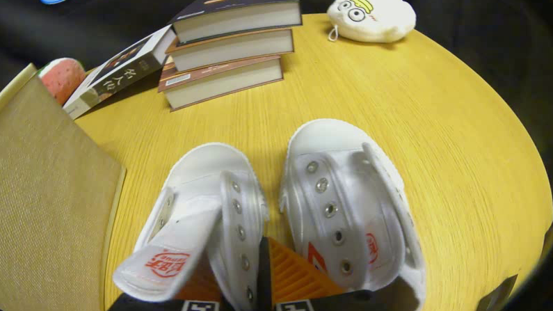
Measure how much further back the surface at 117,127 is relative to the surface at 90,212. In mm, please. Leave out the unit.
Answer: 131
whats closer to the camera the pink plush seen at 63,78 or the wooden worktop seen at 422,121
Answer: wooden worktop
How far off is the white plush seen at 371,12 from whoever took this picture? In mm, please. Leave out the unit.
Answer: 296
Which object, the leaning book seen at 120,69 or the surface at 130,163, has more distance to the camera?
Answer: leaning book seen at 120,69
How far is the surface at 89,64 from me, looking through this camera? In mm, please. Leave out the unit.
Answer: 512
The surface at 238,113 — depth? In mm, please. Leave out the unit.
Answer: 264
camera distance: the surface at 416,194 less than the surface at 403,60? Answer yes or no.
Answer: yes
